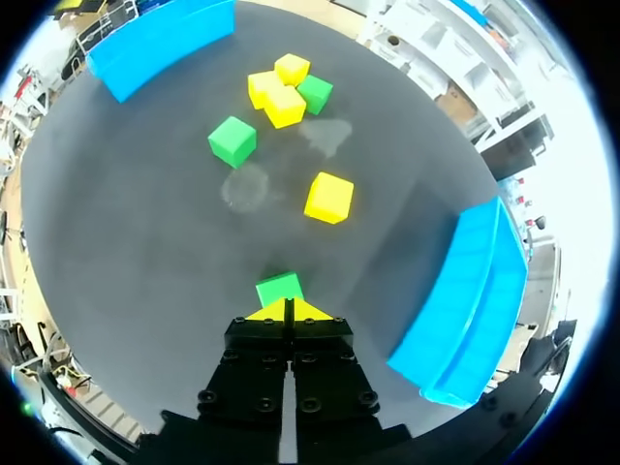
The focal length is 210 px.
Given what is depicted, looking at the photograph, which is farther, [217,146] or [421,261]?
[421,261]

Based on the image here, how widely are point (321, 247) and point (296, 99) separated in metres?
0.140

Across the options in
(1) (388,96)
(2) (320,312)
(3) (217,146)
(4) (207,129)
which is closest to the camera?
(2) (320,312)

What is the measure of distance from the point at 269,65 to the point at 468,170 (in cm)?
33.4

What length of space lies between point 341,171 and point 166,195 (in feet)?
0.554

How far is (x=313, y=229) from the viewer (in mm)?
177

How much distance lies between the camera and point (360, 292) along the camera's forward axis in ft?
0.569

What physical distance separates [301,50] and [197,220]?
27.9 cm

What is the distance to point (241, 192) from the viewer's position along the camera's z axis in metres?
0.173

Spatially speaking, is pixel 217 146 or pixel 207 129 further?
pixel 207 129

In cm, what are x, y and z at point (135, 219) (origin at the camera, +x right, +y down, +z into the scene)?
(-15.6, -0.7, 15.1)

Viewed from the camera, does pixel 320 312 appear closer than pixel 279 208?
Yes

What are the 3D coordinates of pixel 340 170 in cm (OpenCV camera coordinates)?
(4.1, -5.4, 19.1)

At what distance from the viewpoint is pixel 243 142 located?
0.153m

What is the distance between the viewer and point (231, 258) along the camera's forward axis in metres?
0.162

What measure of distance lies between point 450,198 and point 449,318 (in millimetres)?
157

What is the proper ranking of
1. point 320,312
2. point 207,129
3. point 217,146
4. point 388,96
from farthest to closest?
point 388,96
point 207,129
point 217,146
point 320,312

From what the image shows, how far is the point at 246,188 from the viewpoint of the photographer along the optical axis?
17.4 cm

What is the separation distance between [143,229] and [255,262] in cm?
11.2

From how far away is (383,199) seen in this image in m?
0.194

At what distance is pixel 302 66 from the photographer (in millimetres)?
180

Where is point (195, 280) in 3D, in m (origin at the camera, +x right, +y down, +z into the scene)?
(-0.086, 0.046, 0.153)

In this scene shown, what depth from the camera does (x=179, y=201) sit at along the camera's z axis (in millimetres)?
162
